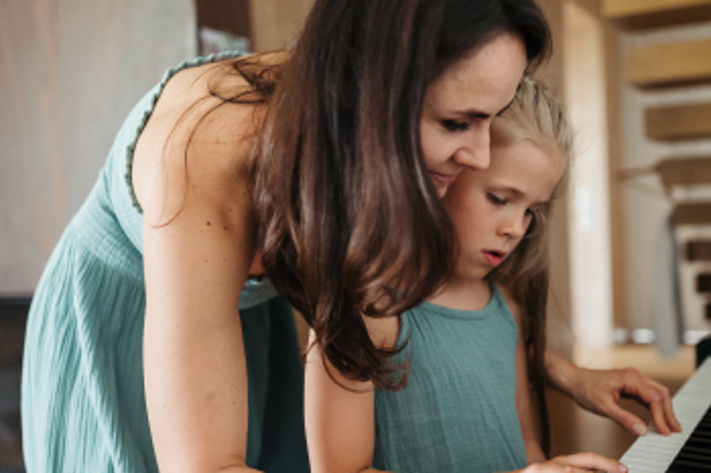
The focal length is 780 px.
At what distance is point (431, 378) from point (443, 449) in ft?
0.32

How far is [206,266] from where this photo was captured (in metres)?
0.79

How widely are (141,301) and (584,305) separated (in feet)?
17.5

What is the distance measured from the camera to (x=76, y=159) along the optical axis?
244 cm

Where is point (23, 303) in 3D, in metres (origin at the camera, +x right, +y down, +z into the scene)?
(-1.08, 0.22, 2.65)

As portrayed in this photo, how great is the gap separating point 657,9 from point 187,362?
10.5ft

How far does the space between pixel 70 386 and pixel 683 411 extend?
0.84 metres

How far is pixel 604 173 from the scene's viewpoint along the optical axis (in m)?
5.90

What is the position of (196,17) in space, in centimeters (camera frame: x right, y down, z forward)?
(-44, -61, 223)

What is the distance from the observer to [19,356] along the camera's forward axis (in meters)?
2.67

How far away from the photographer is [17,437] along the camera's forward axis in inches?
106

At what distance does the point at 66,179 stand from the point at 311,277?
1.87 meters

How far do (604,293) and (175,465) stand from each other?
18.2 feet

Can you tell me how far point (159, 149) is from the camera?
2.86 feet

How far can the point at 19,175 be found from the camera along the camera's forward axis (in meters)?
2.55

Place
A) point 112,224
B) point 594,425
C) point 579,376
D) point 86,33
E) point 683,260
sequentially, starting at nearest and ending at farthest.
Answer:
point 112,224
point 579,376
point 86,33
point 594,425
point 683,260

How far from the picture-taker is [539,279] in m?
1.30

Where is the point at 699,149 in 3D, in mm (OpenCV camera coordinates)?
(2692, -685, 5855)

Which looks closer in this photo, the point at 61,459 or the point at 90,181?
the point at 61,459

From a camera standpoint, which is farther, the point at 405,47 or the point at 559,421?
the point at 559,421

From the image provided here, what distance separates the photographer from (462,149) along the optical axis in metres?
0.86

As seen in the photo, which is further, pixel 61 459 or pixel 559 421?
pixel 559 421

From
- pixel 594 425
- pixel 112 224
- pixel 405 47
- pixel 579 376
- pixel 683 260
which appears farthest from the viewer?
pixel 683 260
